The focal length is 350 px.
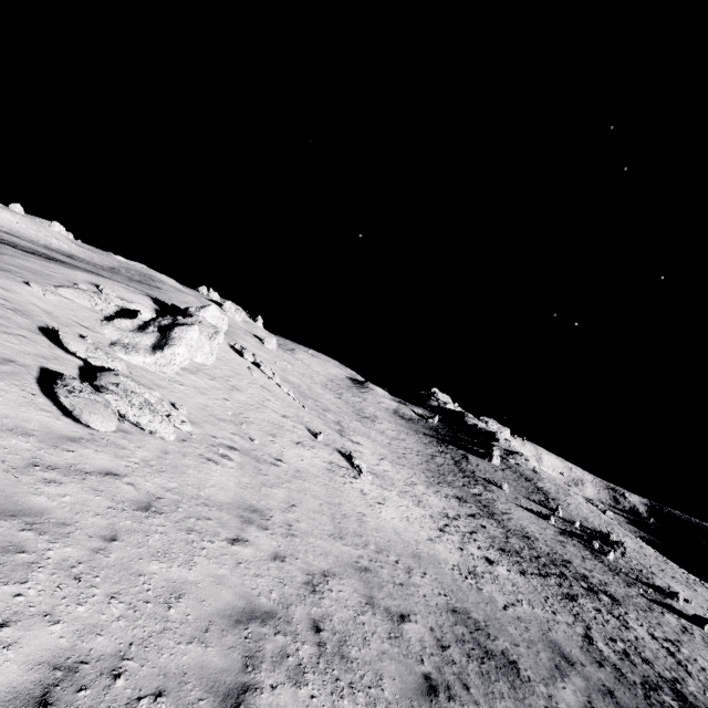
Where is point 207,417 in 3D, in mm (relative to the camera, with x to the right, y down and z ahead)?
(-6056, 2628, 14625)

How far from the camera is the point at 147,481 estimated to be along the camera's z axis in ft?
26.3

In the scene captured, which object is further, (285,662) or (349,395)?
(349,395)

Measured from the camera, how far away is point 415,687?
7062 mm

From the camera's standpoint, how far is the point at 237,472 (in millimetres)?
11766

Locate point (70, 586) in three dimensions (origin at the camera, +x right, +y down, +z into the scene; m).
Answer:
(-3.68, 3.02, 4.59)

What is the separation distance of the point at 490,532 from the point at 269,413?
21761 mm

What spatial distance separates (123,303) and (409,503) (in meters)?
21.2

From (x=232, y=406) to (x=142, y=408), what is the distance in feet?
26.3

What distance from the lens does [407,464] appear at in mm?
44469

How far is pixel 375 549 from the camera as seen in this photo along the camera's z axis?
1344 cm

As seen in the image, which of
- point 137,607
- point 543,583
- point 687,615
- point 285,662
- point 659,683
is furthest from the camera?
point 687,615

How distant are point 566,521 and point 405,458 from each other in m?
28.2

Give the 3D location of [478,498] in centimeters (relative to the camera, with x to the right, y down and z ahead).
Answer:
(1584, 1838, 4506)

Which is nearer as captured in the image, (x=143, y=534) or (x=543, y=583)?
(x=143, y=534)

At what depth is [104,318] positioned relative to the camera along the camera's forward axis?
1576 centimetres

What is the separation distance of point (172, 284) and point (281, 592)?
220 ft

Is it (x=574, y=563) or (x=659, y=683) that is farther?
(x=574, y=563)

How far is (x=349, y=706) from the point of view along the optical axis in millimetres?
5539

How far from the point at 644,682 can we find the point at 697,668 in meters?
9.68

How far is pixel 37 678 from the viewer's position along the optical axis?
3512 mm

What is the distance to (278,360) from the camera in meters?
59.1

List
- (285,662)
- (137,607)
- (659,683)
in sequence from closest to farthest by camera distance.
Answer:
(137,607)
(285,662)
(659,683)
